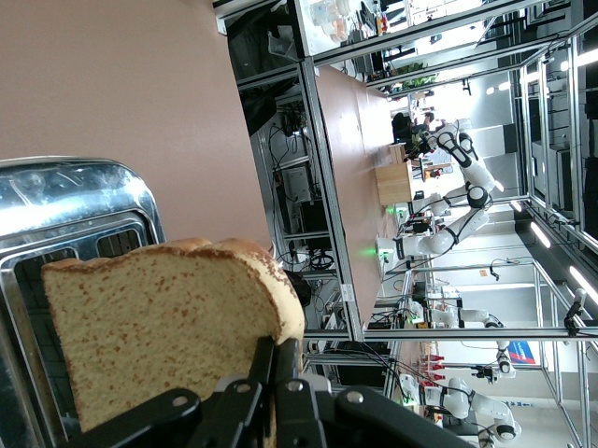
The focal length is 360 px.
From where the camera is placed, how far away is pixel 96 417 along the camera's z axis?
0.176 meters

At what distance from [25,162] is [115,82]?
0.342 meters

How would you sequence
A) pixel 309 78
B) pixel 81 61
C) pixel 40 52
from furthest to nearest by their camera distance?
pixel 309 78 → pixel 81 61 → pixel 40 52

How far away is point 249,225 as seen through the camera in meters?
0.783

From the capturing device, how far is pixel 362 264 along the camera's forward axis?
1714 millimetres

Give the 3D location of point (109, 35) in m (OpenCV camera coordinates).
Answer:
(-0.264, -0.263, 0.493)

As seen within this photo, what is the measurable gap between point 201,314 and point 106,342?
52mm

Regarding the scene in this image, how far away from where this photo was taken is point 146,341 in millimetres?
164

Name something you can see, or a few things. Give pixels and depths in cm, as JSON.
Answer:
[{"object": "bread", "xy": [160, 327], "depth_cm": 16.2}]

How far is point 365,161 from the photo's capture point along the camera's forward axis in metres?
2.086

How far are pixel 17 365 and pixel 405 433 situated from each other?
20.6 centimetres

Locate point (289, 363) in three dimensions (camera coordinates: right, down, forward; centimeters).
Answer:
(-0.5, 5.2, 13.5)

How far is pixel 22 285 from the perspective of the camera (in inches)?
7.81

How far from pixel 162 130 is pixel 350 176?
1.236 meters

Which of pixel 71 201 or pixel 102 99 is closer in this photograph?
pixel 71 201

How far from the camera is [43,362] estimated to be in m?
0.203

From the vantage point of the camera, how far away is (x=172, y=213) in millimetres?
571

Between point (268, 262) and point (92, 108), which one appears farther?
point (92, 108)
